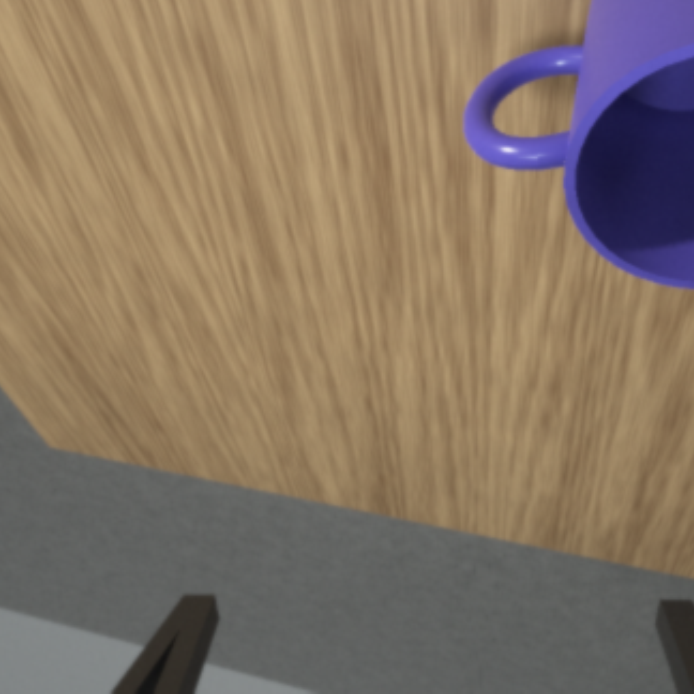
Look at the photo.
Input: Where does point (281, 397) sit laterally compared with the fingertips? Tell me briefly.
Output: To be in line with point (281, 397), the fingertips should slide 11.4 cm to the left.
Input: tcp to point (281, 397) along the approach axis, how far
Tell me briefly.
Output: To be level with point (281, 397), the gripper must still advance 33.2 cm.
